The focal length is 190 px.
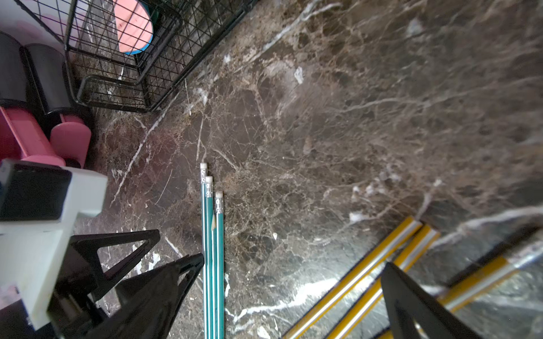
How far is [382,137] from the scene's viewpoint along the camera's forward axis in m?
0.115

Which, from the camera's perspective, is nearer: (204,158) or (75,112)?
(204,158)

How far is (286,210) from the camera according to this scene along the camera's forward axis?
154mm

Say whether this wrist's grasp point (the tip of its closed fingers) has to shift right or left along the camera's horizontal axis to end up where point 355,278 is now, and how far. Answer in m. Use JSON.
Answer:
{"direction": "right", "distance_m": 0.053}

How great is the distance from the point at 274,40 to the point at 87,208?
0.585 feet

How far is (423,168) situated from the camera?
106mm

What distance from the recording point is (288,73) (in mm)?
145

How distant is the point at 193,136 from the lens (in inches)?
8.31

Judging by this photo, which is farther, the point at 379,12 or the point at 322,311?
the point at 322,311

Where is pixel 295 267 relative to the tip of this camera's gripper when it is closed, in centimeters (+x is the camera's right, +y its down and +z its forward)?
(1.7, 2.2, 5.8)

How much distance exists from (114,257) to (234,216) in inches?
13.03

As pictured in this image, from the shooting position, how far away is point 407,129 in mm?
108

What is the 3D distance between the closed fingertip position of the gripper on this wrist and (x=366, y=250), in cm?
6.6

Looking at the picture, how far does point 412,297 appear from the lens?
0.068 metres

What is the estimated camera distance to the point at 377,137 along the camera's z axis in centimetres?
11.6

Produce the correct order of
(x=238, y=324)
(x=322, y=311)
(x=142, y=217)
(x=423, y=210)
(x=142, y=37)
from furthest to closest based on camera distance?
1. (x=142, y=217)
2. (x=142, y=37)
3. (x=238, y=324)
4. (x=322, y=311)
5. (x=423, y=210)

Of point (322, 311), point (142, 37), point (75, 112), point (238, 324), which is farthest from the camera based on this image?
point (75, 112)

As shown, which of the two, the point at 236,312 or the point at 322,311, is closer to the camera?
the point at 322,311

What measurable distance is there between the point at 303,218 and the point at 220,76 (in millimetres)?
144

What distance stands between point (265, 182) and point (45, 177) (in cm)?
14.0

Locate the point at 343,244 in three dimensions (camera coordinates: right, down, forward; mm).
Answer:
(52, 48, 132)

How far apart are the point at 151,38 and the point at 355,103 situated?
0.820 feet

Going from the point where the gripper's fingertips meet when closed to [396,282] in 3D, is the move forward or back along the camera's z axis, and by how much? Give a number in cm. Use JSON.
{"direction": "back", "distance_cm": 1.7}

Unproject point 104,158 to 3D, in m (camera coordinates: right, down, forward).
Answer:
(-0.306, -0.020, 0.354)

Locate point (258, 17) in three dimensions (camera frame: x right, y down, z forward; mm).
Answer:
(-8, -116, 156)

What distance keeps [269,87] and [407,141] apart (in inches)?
4.05

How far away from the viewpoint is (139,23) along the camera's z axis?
8.65 inches
